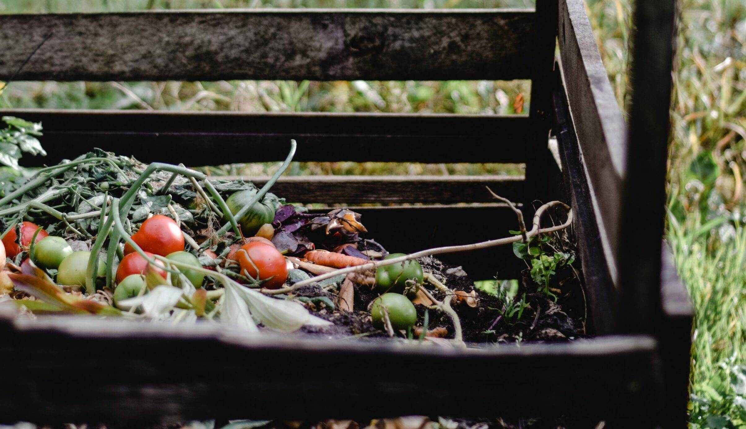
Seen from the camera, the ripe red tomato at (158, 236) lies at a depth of 915 mm.
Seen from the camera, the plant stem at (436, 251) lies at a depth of 924 mm.
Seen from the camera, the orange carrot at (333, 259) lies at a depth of 1033 mm.
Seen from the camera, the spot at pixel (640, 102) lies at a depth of 660 mm.
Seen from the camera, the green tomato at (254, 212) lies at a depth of 1027 mm.
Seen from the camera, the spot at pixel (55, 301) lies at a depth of 786 mm.
